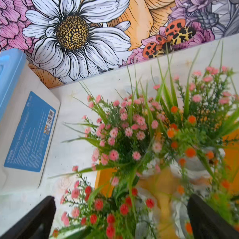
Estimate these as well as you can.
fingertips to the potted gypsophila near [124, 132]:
9.5 cm
